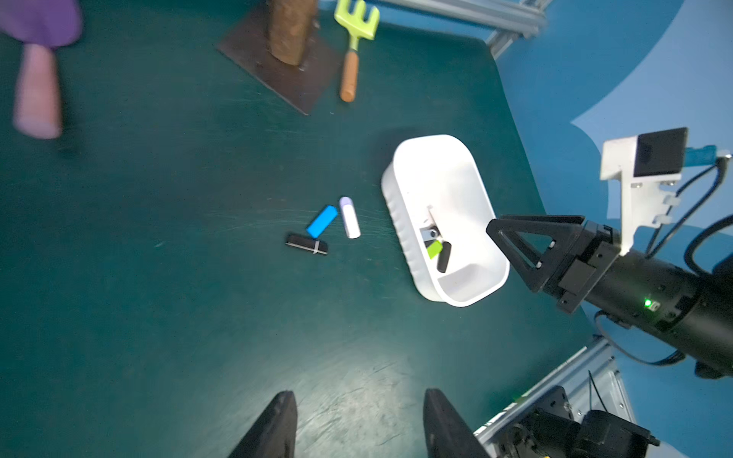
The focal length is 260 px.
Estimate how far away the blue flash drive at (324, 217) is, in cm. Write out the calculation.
Physical size ≈ 5.1 cm
Opposite edges: (310, 235), (334, 207)
Size in pixels = √((334 - 310)² + (235 - 207)²) = 37 px
Depth = focal length × physical size / size in pixels = 260 × 5.1 / 37 = 35.8 cm
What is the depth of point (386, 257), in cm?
39.5
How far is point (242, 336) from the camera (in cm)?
30.2
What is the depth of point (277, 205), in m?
0.345
